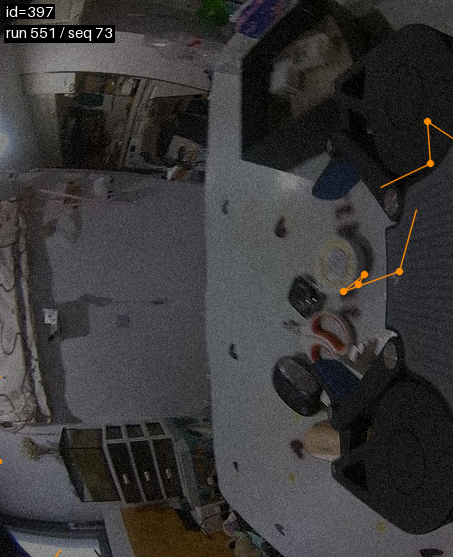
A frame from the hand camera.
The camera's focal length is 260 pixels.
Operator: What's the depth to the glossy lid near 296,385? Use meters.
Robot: 0.247 m
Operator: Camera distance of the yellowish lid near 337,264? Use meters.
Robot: 0.224 m
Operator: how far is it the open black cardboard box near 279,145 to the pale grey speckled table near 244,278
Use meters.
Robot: 0.206 m
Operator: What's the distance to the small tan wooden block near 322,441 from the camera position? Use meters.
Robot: 0.201 m
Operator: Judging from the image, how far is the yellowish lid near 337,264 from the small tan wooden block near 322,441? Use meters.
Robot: 0.166 m
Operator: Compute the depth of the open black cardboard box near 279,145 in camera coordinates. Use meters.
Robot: 0.240 m
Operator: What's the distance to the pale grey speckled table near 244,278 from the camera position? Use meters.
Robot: 0.391 m
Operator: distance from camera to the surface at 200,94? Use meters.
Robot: 1.182 m
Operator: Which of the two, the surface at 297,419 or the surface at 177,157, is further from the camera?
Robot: the surface at 177,157
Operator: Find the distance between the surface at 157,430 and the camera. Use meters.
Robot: 0.880 m
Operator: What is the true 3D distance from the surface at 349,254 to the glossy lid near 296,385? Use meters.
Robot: 0.138 m
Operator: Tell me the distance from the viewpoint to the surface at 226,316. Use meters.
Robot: 0.441 m
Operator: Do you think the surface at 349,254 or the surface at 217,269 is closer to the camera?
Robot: the surface at 349,254
